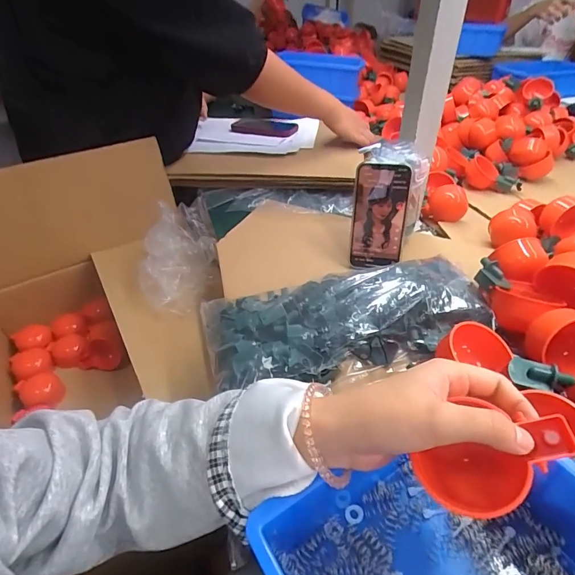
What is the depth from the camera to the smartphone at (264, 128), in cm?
89.9
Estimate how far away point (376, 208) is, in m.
0.504
